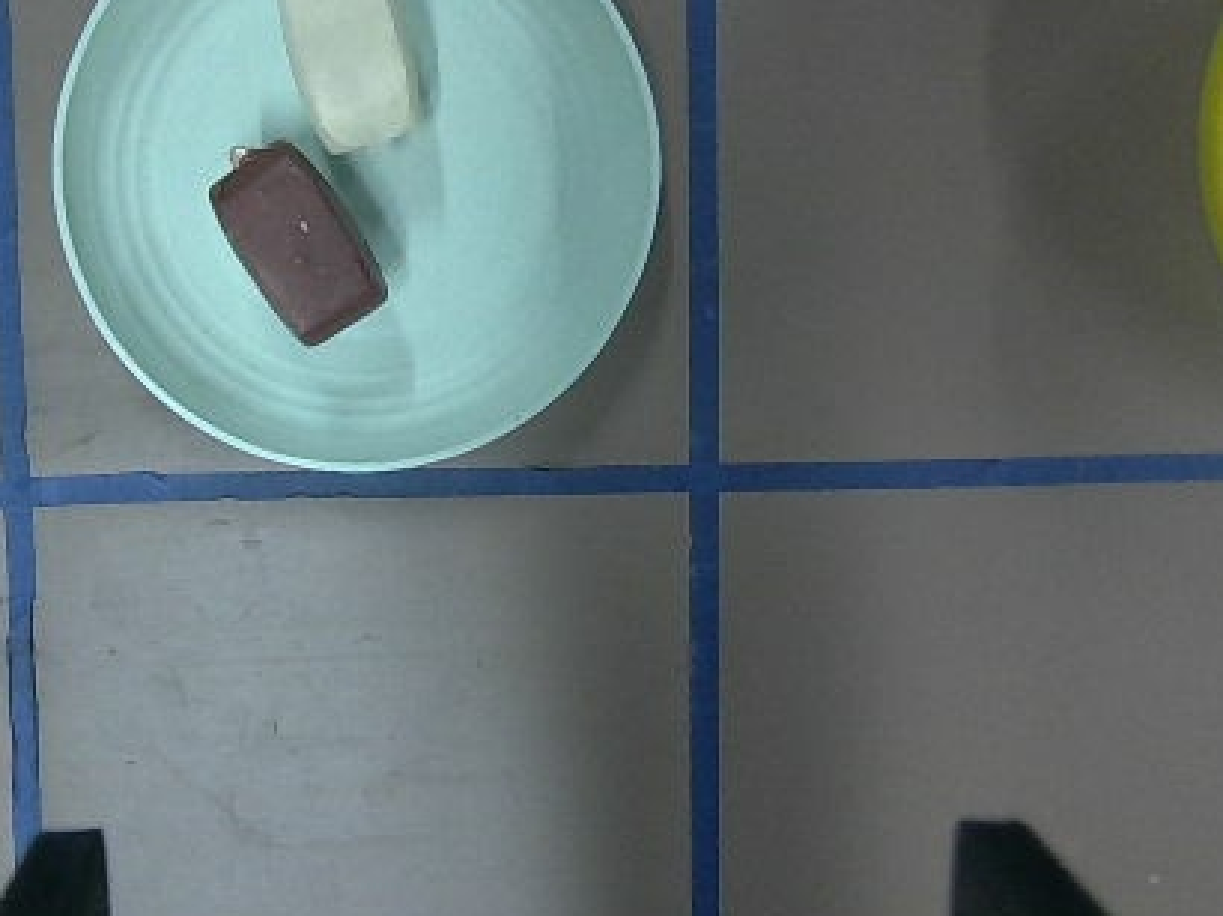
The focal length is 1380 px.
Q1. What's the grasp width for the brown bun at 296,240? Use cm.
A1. 3.6 centimetres

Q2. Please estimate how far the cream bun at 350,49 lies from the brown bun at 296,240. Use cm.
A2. 6.1 centimetres

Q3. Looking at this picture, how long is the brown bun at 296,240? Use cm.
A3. 6.4 centimetres

